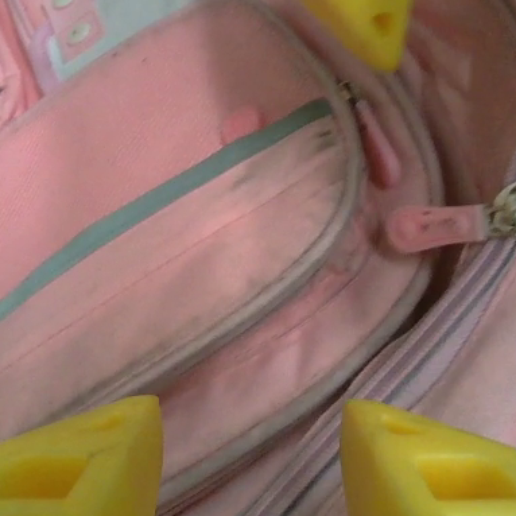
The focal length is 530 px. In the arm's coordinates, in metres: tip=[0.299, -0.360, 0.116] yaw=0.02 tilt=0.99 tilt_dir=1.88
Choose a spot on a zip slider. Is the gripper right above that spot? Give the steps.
Zip slider: pixel (515, 209)
Where the gripper would land: (327, 450)
Offset right in the image ≈ 0.054 m
Offset up in the image ≈ 0.053 m
Image right, in the arm's axes = (cos(yaw), sin(yaw)) = (cos(0.02), sin(0.02)) = (1.000, 0.020)
Image up, in the arm's axes = (-sin(yaw), cos(yaw)) = (-0.020, 1.000)
Move = offset right × image right + offset up × image up = 0.054 × (1.000, 0.020) + 0.053 × (-0.020, 1.000) = (0.053, 0.054) m
Goal = tip + move = (0.299, -0.360) + (0.053, 0.054) = (0.352, -0.306) m
Distance to move = √(0.053² + 0.054²) = 0.076 m
Lined up (within 0.02 m)? 0.076 ≥ 0.02, so no
